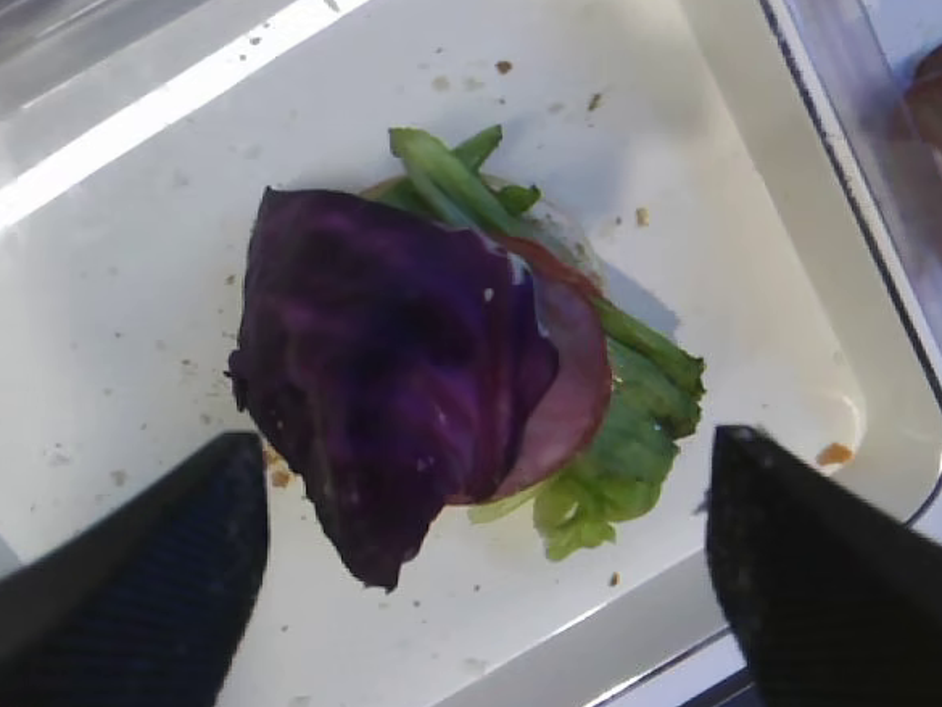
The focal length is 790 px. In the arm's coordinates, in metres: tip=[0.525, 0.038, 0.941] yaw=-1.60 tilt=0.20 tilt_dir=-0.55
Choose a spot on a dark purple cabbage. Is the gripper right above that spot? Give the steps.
Dark purple cabbage: at (384, 356)
Spot straight below the gripper: (462, 390)
Error right in the picture ≈ -0.016 m
Error up in the picture ≈ 0.008 m
Picture right, in the arm's axes = (cos(yaw), sin(yaw)) = (cos(-1.60), sin(-1.60)) = (-0.029, -1.000)
Picture up, in the arm's axes = (-sin(yaw), cos(yaw)) = (1.000, -0.029)
Move = error right × picture right + error up × picture up = -0.016 × (-0.029, -1.000) + 0.008 × (1.000, -0.029) = (0.008, 0.016) m
New position = tip + move = (0.525, 0.038) + (0.008, 0.016) = (0.533, 0.054) m
Length of the move = √(0.008² + 0.016²) = 0.018 m
Lined up (within 0.02 m)? 0.018 < 0.02, so yes
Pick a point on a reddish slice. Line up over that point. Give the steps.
Reddish slice: at (577, 382)
Spot straight below the gripper: (462, 390)
Error right in the picture ≈ 0.026 m
Error up in the picture ≈ -0.001 m
Picture right, in the arm's axes = (cos(yaw), sin(yaw)) = (cos(-1.60), sin(-1.60)) = (-0.029, -1.000)
Picture up, in the arm's axes = (-sin(yaw), cos(yaw)) = (1.000, -0.029)
Move = error right × picture right + error up × picture up = 0.026 × (-0.029, -1.000) + (-0.001) × (1.000, -0.029) = (-0.002, -0.026) m
New position = tip + move = (0.525, 0.038) + (-0.002, -0.026) = (0.523, 0.012) m
Length of the move = √((-0.002)² + (-0.026)²) = 0.026 m
Already lined up (within 0.02 m)? 0.026 ≥ 0.02, so no
